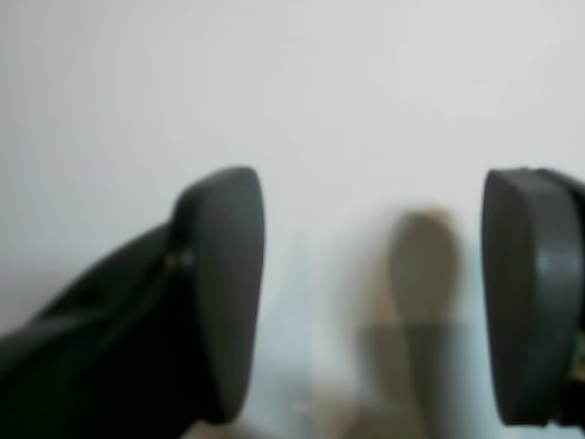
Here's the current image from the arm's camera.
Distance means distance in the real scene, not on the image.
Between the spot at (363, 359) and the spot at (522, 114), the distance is 75mm.
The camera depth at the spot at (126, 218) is 214mm.
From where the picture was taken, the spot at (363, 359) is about 160mm away.
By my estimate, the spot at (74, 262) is 236mm from the camera.
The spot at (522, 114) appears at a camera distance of 128mm.
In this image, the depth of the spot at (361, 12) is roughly 147mm.
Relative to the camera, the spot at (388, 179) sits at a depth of 149mm.
